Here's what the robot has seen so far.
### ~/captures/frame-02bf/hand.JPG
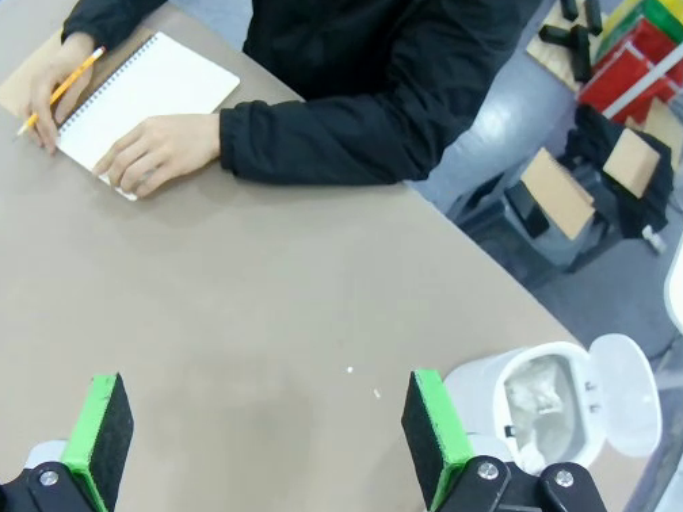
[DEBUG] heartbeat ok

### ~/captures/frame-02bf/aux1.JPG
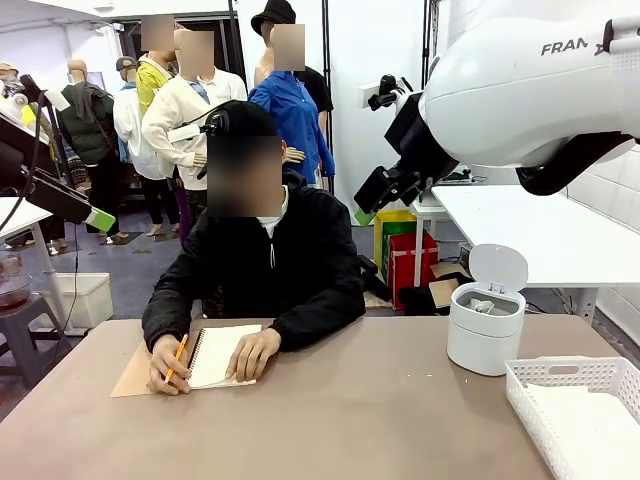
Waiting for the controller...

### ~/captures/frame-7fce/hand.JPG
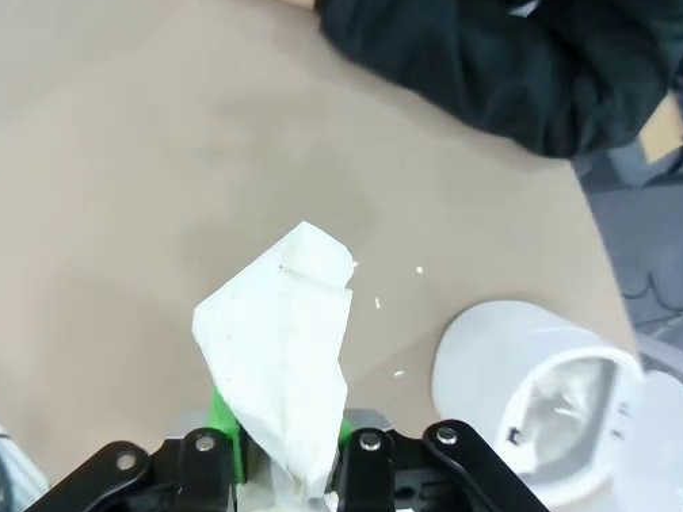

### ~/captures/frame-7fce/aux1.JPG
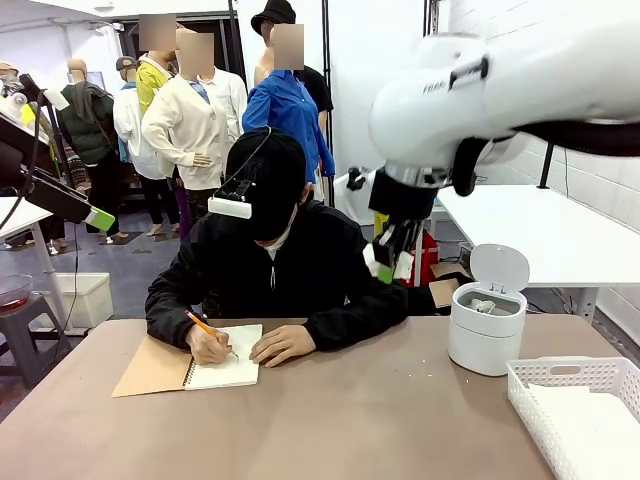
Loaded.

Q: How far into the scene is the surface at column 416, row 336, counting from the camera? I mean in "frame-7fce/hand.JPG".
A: 42.7 cm
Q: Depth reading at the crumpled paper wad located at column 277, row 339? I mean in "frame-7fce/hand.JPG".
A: 10.8 cm
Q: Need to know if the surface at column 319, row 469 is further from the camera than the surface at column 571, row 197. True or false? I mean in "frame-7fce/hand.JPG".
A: false
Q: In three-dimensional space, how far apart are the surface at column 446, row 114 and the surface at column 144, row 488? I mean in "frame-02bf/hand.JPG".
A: 52.1 cm
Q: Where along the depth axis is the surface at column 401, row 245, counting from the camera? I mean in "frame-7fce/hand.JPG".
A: 41.0 cm
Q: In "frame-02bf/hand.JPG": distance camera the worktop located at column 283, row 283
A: 53.3 cm
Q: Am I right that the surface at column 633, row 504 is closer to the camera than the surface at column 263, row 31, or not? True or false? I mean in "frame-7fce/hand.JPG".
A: true
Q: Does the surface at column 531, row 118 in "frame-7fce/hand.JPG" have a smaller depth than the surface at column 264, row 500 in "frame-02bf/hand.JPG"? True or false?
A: true
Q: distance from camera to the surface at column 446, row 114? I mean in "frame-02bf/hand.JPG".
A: 53.6 cm
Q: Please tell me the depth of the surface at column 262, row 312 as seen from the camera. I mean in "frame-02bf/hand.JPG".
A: 51.9 cm
